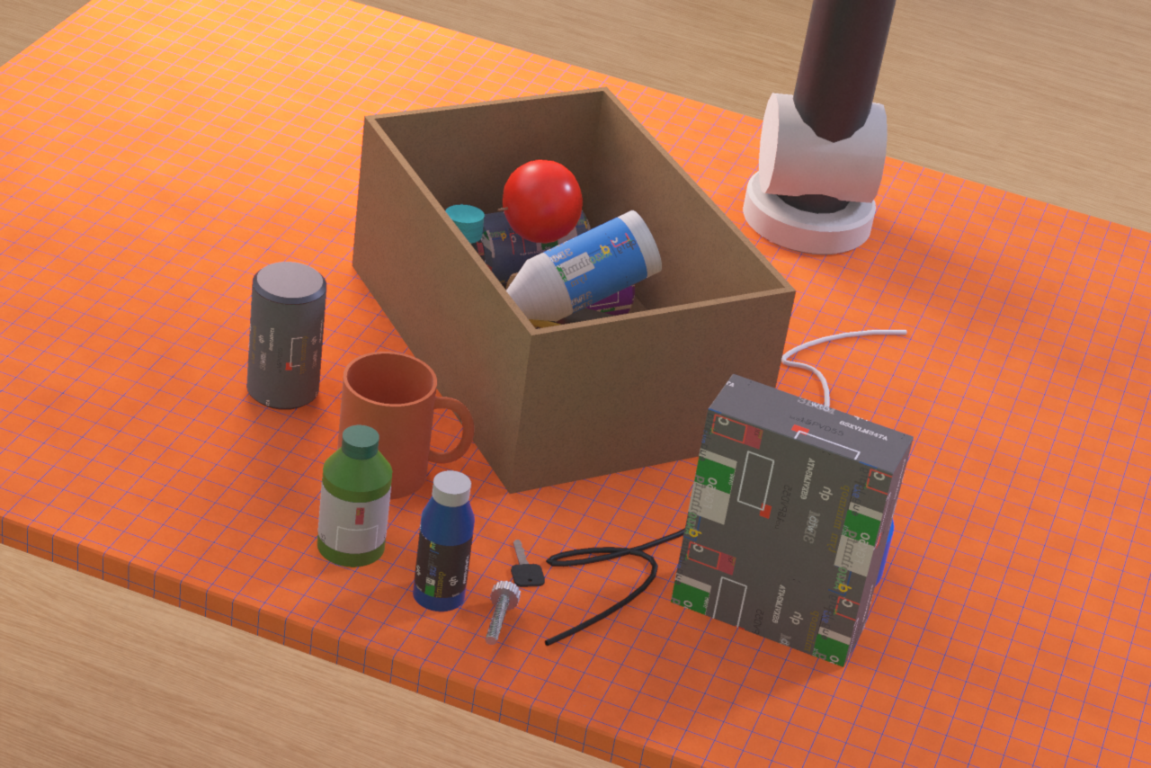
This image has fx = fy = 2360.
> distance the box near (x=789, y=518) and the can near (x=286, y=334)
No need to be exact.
0.5 m
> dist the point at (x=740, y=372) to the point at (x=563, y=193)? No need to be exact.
0.3 m
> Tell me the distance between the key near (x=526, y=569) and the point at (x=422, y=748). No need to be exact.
1.2 m
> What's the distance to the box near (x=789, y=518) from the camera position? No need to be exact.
1.9 m
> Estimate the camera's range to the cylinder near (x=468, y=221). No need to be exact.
2.3 m
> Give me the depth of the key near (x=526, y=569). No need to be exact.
2.0 m
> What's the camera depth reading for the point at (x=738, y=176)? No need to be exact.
2.6 m
